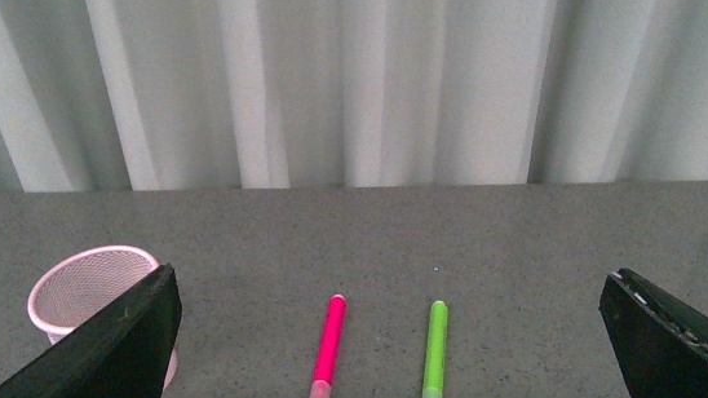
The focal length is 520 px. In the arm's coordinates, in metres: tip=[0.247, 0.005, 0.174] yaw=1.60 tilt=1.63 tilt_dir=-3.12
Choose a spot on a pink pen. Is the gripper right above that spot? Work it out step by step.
Pink pen: at (332, 332)
Going straight down, the gripper lands: below the picture
Gap right in the picture: about -0.022 m
Gap up in the picture: about 0.255 m
Picture right, in the arm's axes = (cos(yaw), sin(yaw)) = (cos(1.60), sin(1.60)) = (-0.029, 1.000)
Picture up, in the arm's axes = (-sin(yaw), cos(yaw)) = (-1.000, -0.029)
Move = gap right * picture right + gap up * picture up = -0.022 * (-0.029, 1.000) + 0.255 * (-1.000, -0.029) = (-0.254, -0.029) m
Target = tip + move = (0.247, 0.005) + (-0.254, -0.029) = (-0.007, -0.024) m
Length of the move = sqrt((-0.254)^2 + (-0.029)^2) = 0.256 m
Lined up (within 0.02 m)? 0.256 >= 0.02, so no
